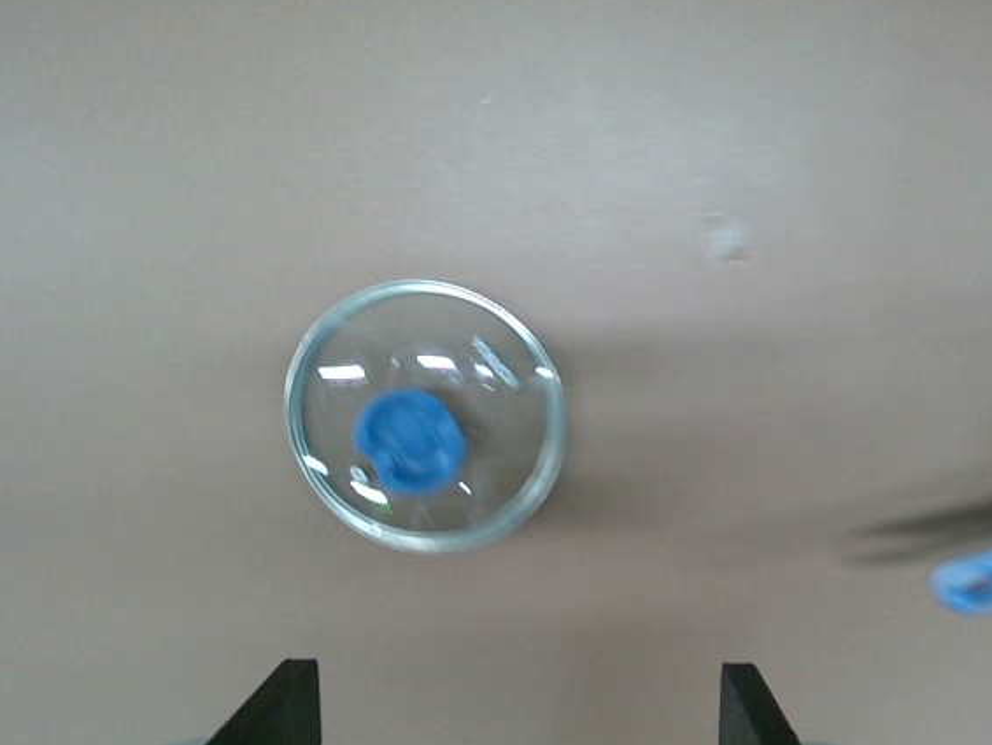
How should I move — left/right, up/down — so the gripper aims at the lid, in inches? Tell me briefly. The move is 2.7 inches left and 2.2 inches up.
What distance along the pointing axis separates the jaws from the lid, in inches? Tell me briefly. 8.6 inches from the fingertips.
